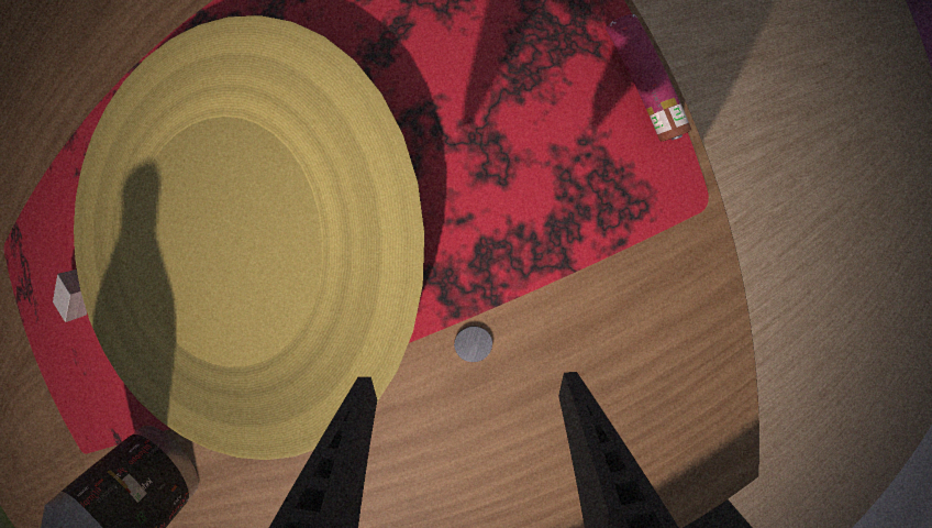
<question>How far does the plate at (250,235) sit to either side of the jaws?</question>
<answer>4.3 in left</answer>
<question>distance gripper fingertips→the coin?</question>
<answer>3.0 in</answer>
<question>What lateral correction lines the TCP up with the battery?</question>
<answer>3.5 in right</answer>
